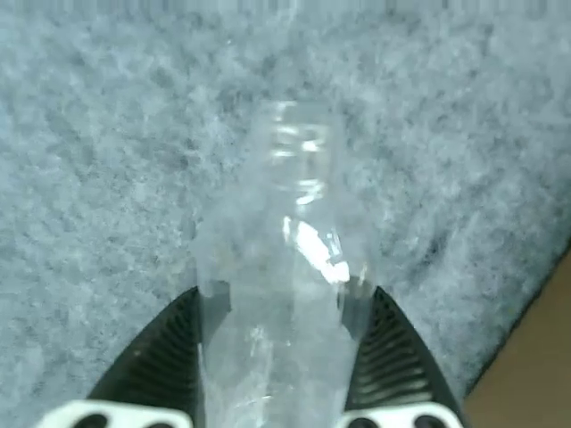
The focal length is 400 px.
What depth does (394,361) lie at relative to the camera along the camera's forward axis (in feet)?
0.300

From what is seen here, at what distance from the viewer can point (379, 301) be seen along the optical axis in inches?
4.50

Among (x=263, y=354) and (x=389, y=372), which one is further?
(x=263, y=354)

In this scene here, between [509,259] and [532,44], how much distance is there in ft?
0.235

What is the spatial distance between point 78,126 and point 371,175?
92 mm

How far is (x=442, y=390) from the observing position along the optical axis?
0.270 feet

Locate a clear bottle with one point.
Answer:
(299, 197)

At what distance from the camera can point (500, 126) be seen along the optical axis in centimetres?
13.1

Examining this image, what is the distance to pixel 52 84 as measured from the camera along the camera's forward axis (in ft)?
0.389

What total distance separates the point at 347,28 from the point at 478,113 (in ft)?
0.164

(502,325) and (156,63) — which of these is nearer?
(156,63)

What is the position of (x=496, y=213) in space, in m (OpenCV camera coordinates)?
(0.069, 0.000, 0.139)

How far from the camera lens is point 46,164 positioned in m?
0.124

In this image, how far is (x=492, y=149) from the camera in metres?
0.133

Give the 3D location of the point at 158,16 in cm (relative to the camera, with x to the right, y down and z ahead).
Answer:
(-3.9, -5.7, 11.6)

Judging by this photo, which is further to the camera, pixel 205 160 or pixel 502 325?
pixel 502 325

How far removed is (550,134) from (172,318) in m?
0.130

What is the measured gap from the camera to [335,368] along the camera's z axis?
123mm
